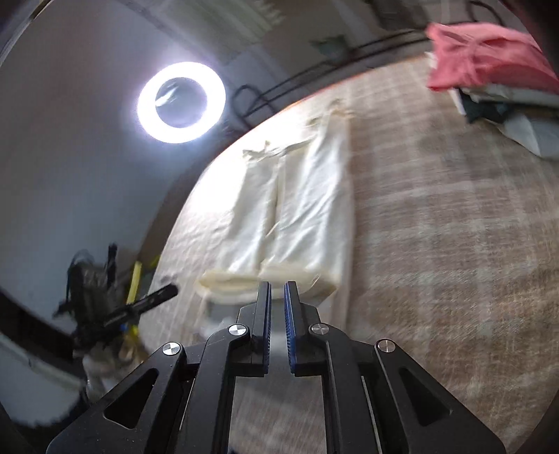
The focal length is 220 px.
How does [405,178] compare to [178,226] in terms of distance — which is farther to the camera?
[178,226]

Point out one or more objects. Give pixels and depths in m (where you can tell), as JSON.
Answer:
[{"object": "garment", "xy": [300, 217], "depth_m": 0.233}, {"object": "ring light", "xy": [181, 102]}]

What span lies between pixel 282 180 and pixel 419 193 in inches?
7.23

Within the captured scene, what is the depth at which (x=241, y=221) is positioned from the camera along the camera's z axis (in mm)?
320

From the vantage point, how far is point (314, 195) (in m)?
0.23

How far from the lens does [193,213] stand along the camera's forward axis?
1.809 ft

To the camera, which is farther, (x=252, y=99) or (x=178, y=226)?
(x=252, y=99)

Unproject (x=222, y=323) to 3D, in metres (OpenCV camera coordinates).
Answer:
(-0.063, 0.109, 0.235)

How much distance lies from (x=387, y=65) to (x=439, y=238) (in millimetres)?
409

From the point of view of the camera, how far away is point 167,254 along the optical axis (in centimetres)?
55.6

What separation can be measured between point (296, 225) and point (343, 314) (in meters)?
0.11

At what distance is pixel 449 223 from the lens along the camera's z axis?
127mm

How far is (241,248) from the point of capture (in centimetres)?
28.6

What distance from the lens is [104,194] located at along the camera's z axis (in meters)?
1.91

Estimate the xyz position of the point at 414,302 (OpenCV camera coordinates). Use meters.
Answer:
(0.097, 0.049, 0.122)

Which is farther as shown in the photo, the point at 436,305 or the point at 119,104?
the point at 119,104

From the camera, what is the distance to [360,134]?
249mm

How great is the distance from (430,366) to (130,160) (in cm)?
289.1
